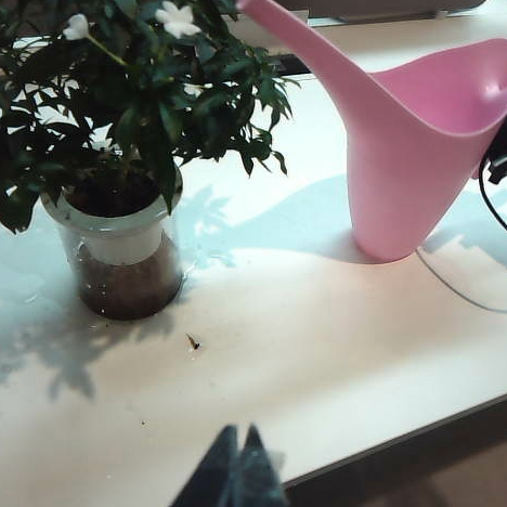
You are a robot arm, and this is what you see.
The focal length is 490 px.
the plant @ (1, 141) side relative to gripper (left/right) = left
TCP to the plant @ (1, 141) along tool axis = 23.9 centimetres
